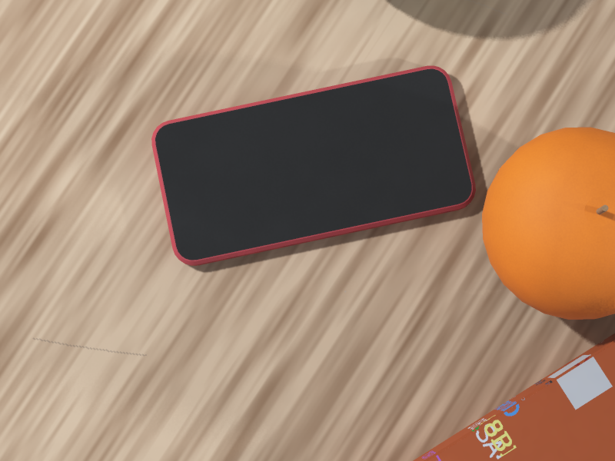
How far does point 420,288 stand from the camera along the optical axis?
556mm

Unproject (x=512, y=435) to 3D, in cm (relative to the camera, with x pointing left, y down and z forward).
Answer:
(-8.9, 8.9, 52.1)

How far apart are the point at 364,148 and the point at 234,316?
9.8cm

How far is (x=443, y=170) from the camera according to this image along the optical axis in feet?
1.816

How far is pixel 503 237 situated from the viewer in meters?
0.500

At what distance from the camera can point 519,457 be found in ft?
1.706

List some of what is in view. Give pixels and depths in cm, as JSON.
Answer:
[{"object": "phone", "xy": [313, 165], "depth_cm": 55.5}]

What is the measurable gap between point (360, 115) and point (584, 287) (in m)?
0.135

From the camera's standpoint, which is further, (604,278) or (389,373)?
(389,373)

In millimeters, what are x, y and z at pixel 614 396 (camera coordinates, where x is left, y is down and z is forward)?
(-133, 72, 522)

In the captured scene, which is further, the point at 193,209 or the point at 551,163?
the point at 193,209

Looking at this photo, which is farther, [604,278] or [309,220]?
[309,220]

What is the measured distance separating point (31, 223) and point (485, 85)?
223mm

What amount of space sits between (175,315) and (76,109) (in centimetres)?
10.8

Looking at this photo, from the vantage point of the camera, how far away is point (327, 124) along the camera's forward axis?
1.827ft

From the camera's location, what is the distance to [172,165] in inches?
21.88

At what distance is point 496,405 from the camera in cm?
54.9

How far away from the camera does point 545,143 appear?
0.503 m
